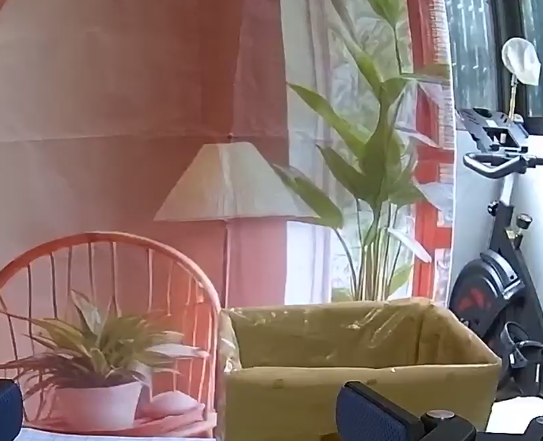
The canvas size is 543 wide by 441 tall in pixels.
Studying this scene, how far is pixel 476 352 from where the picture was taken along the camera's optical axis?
0.537 metres

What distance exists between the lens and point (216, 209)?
79.1cm

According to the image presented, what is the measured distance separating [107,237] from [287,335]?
0.992 ft

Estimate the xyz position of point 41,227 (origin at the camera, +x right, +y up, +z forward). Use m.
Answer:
(-0.332, -0.007, 0.680)

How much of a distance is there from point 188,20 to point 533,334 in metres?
1.307

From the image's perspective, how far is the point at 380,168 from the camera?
35.81 inches

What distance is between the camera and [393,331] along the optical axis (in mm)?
678

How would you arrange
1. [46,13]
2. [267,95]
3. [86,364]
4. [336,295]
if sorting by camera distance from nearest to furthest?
[46,13], [86,364], [267,95], [336,295]

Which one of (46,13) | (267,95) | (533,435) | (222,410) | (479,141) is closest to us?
(533,435)

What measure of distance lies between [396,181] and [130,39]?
531mm

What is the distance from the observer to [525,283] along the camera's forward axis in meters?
1.469

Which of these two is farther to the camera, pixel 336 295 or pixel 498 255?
pixel 498 255

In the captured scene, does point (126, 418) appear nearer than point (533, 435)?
No

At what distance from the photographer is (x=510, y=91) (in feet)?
6.448

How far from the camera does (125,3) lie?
2.253ft

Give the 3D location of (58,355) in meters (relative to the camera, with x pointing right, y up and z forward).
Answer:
(-0.328, -0.209, 0.715)

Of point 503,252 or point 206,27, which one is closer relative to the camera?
point 206,27

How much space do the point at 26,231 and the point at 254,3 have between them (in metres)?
0.507

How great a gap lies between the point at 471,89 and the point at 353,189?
155.8 centimetres

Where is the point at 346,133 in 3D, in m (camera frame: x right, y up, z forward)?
(0.133, 0.152, 0.874)

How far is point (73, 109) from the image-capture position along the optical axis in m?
0.678

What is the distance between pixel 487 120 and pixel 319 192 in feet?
3.528

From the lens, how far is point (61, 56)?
0.660 metres
